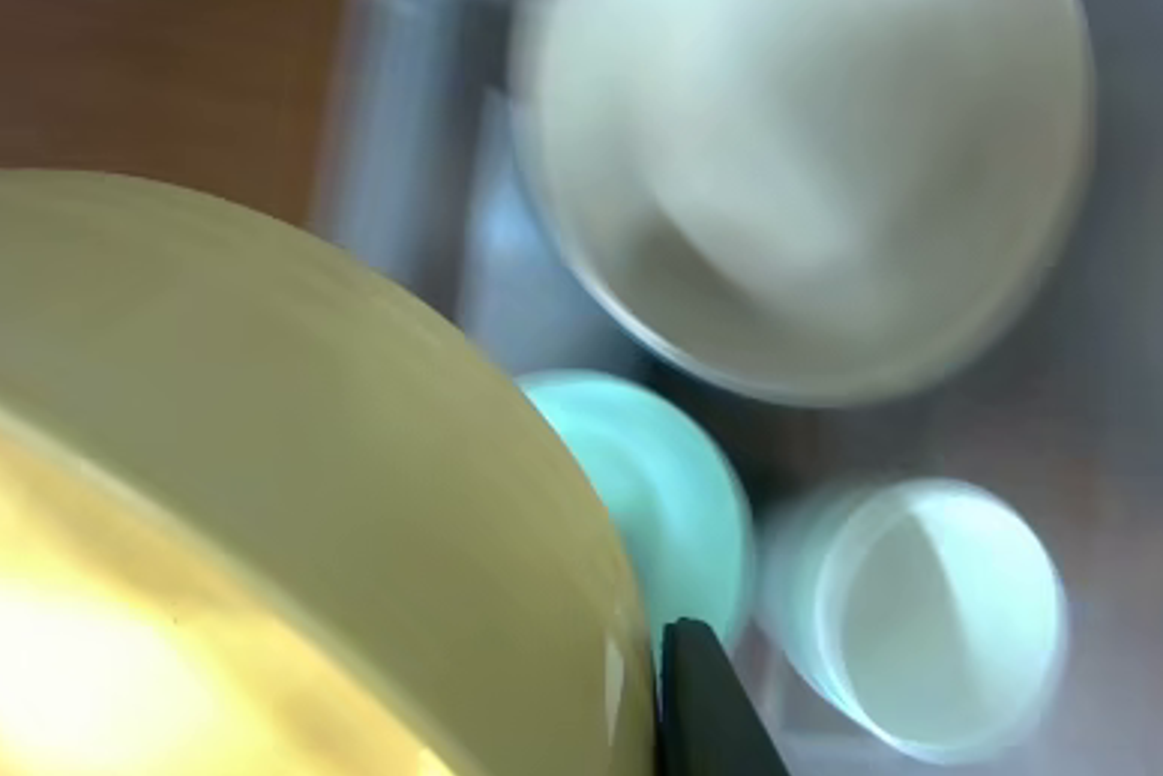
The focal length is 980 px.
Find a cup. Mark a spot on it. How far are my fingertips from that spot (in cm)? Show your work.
Where the fingertips would meet: pixel (649, 674), depth: about 9.5 cm
Cup: pixel (912, 615), depth: about 28.9 cm
Forward = object depth - fingertip depth = 28.9 - 9.5 = 19.4 cm
Right of the fingertips: about 7.6 cm
Down from the fingertips: about 5.1 cm
Straight-line distance = sqrt(forward^2 + right^2 + down^2) = sqrt(19.4^2 + 7.6^2 + 5.1^2) = 21.5 cm
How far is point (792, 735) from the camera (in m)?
0.400
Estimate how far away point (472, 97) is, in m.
0.382
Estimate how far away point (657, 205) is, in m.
0.379
